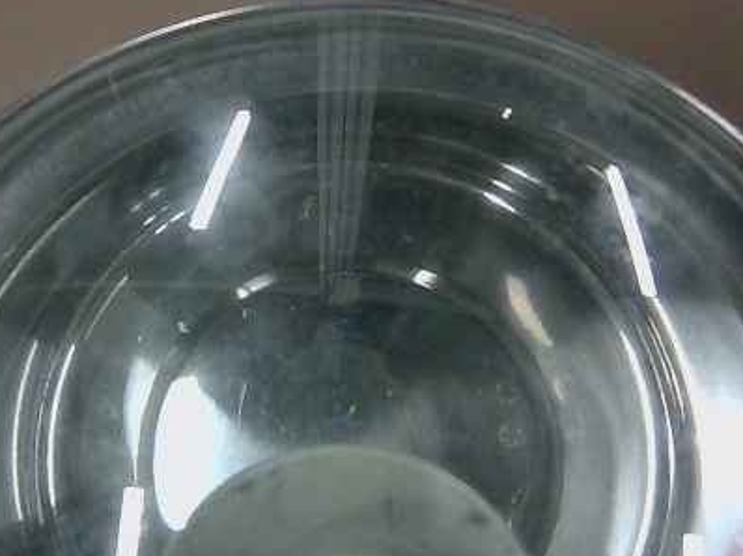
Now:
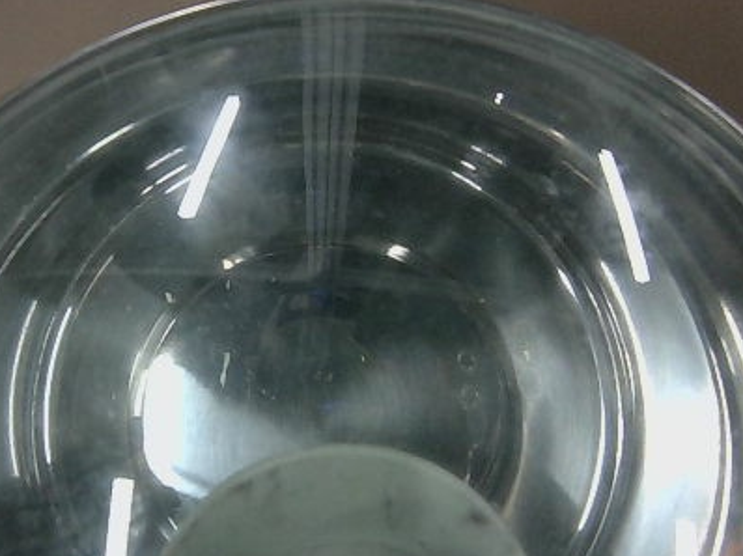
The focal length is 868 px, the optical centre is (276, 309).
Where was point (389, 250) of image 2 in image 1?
[416, 277]
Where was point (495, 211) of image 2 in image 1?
[531, 235]
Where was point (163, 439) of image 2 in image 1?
[179, 472]
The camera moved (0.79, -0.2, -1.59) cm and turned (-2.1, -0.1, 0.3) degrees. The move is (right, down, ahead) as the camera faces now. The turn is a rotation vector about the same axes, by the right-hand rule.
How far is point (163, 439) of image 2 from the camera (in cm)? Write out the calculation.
In image 1: (179, 472)
Lens distortion: small
Corrected for the turn = (179, 472) rotated by (2.1, 0.1, -0.3) degrees = (182, 440)
Parallax in x = 182 − 163 = 19 px
Pixels from centre = 182 − 276 = -94 px
Depth = (focal length × move right − pixels from centre × move ahead) ÷ parallax = (868 × 0.79 − (-94) × (-1.59)) ÷ 19 = (685.72 − 149.46) ÷ 19 = 536.26 ÷ 19 = 28.2 cm
